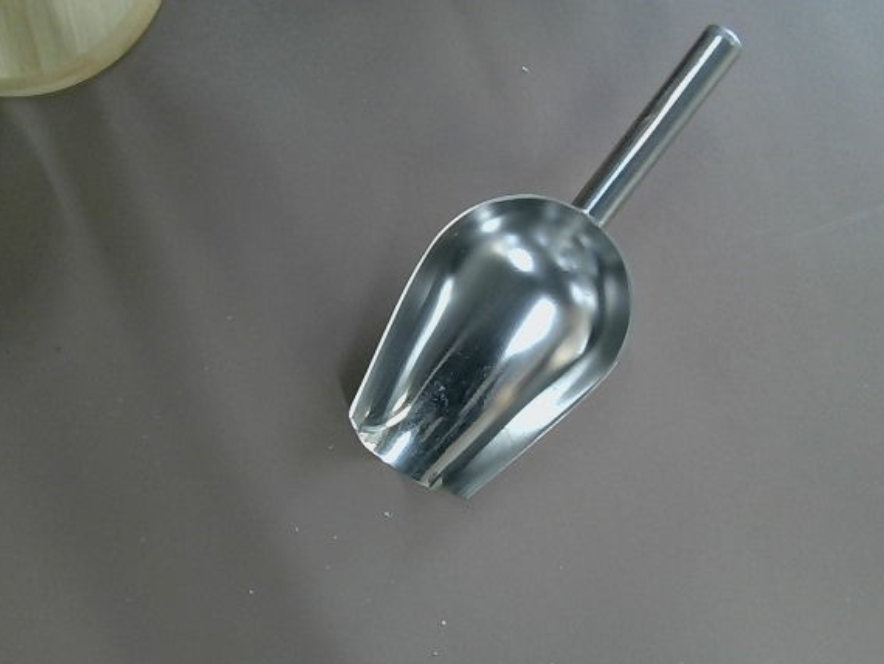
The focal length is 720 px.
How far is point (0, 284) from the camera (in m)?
0.32
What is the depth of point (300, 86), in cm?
33.0
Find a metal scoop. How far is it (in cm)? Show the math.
Pixel: (501, 363)
Edges: (509, 196), (628, 325)
Apparent size = sqrt((628 - 509)**2 + (325 - 196)**2) = 176 px
Real size ~ 7.6 cm
Distance = focal length * real size / apparent size = 720 * 7.6 / 176 = 31.1 cm
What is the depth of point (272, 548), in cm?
34.7
